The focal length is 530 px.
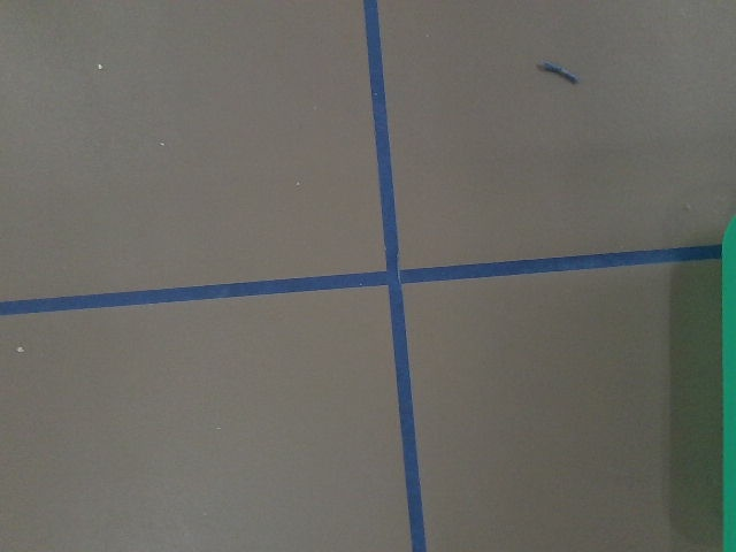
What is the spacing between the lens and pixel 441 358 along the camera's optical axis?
0.37 metres

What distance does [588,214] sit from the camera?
1.211ft

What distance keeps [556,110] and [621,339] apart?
0.539 ft

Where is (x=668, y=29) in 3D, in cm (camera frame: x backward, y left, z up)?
(-36.7, -20.7, 17.2)

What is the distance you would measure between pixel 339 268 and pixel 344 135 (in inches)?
3.73

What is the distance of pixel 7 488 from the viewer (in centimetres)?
39.1

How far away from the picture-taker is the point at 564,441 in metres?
0.37

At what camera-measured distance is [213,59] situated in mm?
385

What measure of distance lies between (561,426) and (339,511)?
0.17 metres

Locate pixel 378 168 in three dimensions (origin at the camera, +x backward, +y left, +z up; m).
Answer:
(-0.378, -0.007, 0.078)

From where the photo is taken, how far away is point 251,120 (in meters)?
0.38

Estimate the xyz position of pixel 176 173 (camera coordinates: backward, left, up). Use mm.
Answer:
(-386, 138, 77)

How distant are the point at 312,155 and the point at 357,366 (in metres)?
0.15

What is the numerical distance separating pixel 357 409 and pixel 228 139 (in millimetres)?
213

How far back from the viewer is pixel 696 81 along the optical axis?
1.200ft

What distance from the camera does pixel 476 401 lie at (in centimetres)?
37.2

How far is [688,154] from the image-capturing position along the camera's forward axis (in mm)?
366

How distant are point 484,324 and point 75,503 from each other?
322 mm
